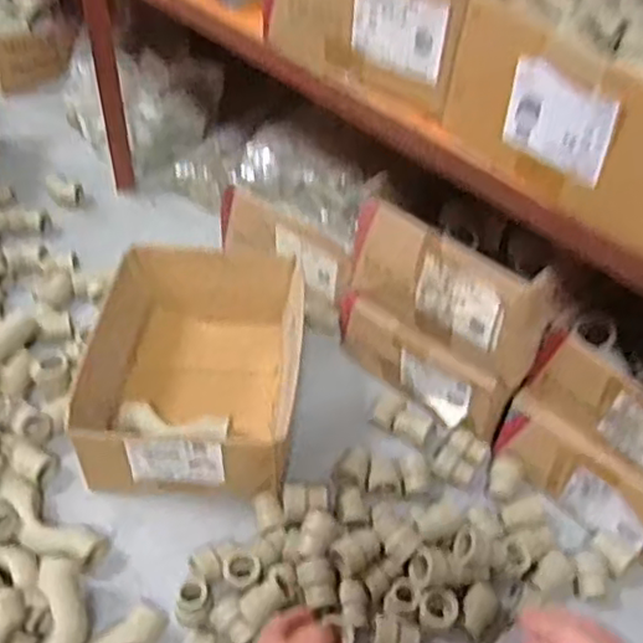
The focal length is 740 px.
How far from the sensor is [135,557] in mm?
702

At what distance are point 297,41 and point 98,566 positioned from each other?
52.7 centimetres

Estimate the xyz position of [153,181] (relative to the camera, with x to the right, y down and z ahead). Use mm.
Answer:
(-256, -211, 1136)

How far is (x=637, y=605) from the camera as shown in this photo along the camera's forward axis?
2.349 feet

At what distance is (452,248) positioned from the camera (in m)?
0.682

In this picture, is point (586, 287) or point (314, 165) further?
point (314, 165)

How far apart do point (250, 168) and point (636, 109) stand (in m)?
0.514

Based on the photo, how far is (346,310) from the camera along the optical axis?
2.847ft

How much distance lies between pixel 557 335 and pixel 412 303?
0.146 metres

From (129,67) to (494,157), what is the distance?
772 mm

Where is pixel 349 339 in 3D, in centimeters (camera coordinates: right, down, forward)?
(3.4, 2.3, 89.5)

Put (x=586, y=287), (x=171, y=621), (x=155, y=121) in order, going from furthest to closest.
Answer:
(x=155, y=121)
(x=586, y=287)
(x=171, y=621)

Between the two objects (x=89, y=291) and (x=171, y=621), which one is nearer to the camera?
(x=171, y=621)

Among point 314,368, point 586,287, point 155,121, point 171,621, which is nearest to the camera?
point 171,621

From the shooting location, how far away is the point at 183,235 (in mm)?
1052

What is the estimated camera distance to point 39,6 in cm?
121.1

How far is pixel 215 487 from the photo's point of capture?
72.9 centimetres

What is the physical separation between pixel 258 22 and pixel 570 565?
0.609 m

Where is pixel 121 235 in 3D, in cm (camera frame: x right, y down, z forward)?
(-28.7, -12.3, 106.8)

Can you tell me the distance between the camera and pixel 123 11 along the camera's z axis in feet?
3.886

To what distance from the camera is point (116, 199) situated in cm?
111.1

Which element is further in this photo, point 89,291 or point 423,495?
point 89,291

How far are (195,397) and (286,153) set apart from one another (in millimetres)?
312
